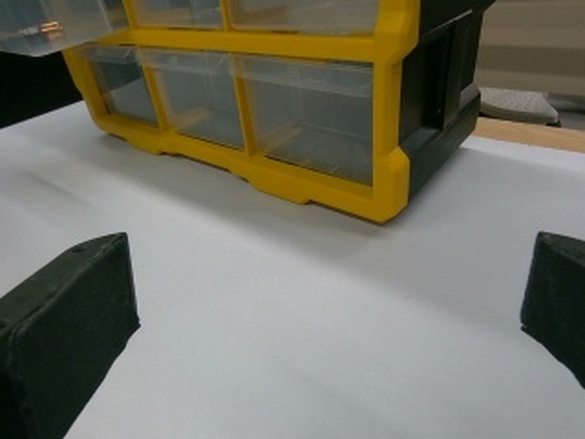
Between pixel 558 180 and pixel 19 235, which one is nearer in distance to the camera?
pixel 558 180

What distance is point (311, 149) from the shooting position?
0.287 meters

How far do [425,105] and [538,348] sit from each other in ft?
0.551

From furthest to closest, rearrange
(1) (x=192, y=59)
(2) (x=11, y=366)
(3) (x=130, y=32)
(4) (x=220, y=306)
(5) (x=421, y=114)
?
(3) (x=130, y=32)
(1) (x=192, y=59)
(5) (x=421, y=114)
(4) (x=220, y=306)
(2) (x=11, y=366)

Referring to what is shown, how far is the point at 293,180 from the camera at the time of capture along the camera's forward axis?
29.2 cm

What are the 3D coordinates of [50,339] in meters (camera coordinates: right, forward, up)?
(-0.039, 0.064, -0.019)

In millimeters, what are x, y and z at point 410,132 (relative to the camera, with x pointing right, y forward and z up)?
(79, 267, 58)

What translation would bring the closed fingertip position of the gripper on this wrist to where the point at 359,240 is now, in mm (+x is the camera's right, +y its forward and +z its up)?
(35, 148, -7)

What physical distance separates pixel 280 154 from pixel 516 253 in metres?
0.176

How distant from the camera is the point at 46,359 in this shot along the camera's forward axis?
63 mm

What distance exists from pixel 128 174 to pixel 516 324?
0.341m

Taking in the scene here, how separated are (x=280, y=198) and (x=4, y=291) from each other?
7.81 inches

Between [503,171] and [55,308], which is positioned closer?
[55,308]

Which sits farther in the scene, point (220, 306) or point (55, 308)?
point (220, 306)

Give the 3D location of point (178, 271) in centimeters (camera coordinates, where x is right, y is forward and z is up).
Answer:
(-7.4, 25.7, -3.4)

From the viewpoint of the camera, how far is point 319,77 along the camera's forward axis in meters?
0.238

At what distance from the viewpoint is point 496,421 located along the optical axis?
0.157 meters

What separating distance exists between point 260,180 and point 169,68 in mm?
119

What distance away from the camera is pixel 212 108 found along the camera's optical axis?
0.340 metres

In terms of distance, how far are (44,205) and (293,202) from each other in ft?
0.743

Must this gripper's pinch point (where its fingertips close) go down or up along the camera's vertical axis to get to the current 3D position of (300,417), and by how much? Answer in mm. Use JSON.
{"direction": "down", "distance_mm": 78}

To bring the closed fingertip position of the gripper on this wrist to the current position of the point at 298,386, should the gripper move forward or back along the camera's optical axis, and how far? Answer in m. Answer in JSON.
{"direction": "forward", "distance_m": 0.068}

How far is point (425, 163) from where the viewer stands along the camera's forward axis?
27.3cm

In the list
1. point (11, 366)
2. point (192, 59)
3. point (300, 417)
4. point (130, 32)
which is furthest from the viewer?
point (130, 32)

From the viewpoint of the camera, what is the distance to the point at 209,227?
0.293m

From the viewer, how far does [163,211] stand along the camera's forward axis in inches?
12.59

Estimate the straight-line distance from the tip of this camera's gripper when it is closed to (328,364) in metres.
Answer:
0.097
